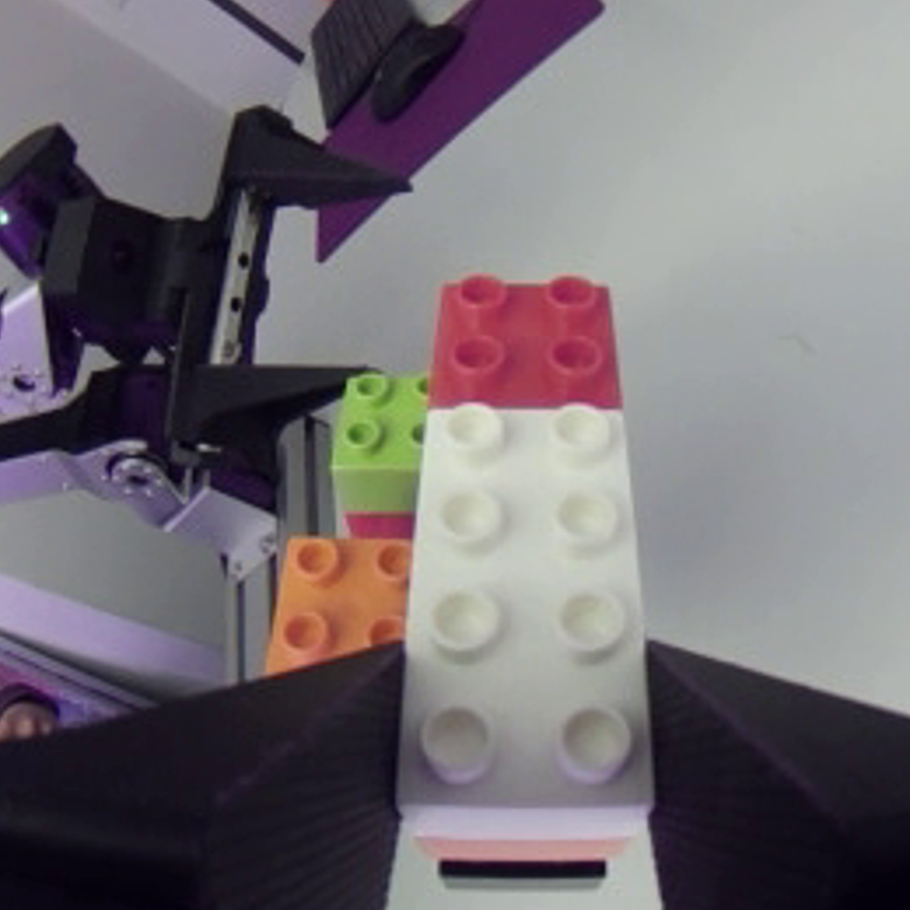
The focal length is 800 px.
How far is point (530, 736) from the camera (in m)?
0.091
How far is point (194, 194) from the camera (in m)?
2.191
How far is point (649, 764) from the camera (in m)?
0.090
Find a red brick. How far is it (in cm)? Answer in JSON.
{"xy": [526, 341], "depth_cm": 13.8}
